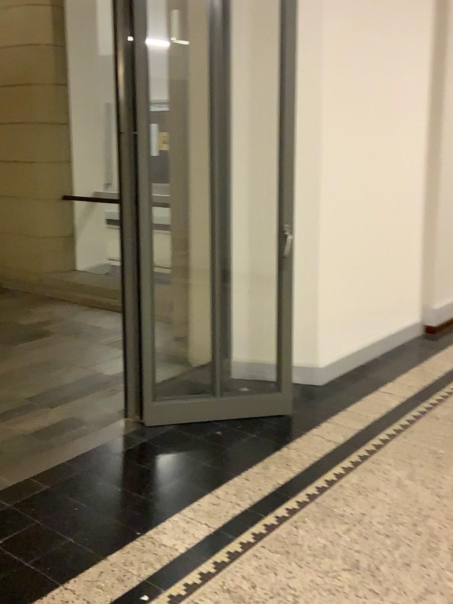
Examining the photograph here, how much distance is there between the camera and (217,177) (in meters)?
3.65

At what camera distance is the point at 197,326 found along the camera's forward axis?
4250 millimetres

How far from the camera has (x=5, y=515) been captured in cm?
293

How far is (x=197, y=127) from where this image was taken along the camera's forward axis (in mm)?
3552

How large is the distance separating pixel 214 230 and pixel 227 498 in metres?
1.39

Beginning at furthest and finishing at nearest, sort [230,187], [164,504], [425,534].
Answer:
[230,187]
[164,504]
[425,534]

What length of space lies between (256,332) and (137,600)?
227 centimetres

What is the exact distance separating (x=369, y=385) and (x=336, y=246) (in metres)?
0.89

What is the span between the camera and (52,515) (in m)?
2.94

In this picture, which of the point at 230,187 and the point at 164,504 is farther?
the point at 230,187

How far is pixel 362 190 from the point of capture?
15.2ft

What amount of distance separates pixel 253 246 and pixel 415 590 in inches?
90.9

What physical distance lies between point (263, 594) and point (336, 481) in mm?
874

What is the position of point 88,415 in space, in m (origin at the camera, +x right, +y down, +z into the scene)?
(-0.77, 0.63, 3.96)

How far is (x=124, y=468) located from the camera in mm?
3331

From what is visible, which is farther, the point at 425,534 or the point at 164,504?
the point at 164,504

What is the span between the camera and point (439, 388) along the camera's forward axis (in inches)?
172

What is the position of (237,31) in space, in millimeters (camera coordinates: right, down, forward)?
(64, -1597, 4067)

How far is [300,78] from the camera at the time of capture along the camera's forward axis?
3.96 metres

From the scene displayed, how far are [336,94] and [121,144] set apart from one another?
147 cm

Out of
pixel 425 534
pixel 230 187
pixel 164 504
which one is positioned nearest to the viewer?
pixel 425 534

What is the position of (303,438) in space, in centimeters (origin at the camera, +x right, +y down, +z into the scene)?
(39, 69, 366)
